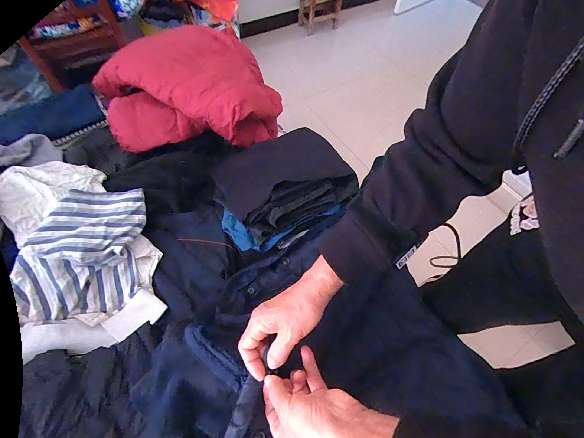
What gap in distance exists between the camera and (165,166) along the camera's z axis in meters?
0.714

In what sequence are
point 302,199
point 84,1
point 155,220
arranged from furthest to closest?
point 84,1 > point 155,220 > point 302,199

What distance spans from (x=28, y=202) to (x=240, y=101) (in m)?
0.507

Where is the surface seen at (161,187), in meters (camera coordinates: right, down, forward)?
(-0.316, -0.076, 0.682)

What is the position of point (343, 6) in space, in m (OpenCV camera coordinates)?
(0.389, -1.602, 2.122)

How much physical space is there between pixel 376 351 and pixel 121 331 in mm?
509

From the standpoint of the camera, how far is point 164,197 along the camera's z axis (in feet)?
2.208

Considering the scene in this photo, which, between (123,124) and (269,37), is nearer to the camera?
(123,124)

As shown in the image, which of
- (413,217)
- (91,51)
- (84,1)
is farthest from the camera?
(91,51)

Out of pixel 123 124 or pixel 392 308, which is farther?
pixel 123 124

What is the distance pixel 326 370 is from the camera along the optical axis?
1.816ft

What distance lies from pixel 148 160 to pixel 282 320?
22.62 inches

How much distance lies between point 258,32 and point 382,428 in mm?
2253

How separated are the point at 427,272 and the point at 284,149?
49.4cm

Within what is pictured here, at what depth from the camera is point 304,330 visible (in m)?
0.328

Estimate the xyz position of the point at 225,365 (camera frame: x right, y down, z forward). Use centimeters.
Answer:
(-8.6, 18.8, 36.1)

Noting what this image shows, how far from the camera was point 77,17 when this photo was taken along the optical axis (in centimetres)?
108.3

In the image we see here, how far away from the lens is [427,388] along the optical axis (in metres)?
0.526

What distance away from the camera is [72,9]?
1.057 metres

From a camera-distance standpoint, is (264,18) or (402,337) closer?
(402,337)

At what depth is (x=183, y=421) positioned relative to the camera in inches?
14.07

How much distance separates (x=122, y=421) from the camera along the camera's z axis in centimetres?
41.6

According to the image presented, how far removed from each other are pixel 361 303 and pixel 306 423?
36.7 centimetres
